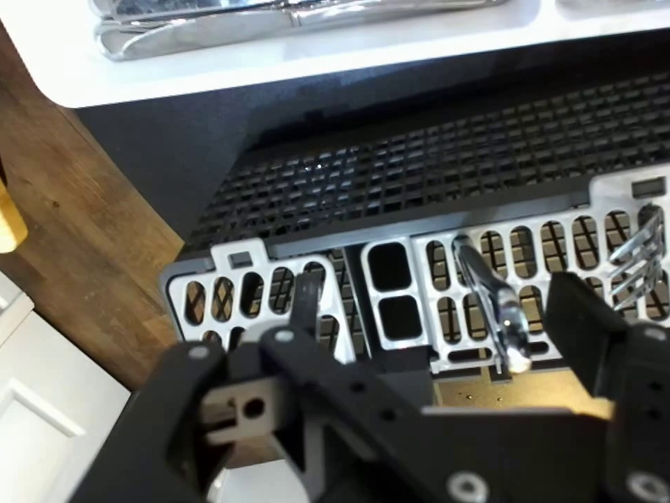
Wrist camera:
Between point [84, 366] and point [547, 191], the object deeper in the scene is point [84, 366].
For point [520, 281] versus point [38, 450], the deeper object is point [38, 450].
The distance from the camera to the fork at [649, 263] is 0.204m.
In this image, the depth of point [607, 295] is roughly 0.212m.
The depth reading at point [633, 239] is 0.202m.
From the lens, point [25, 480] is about 1.514m away.
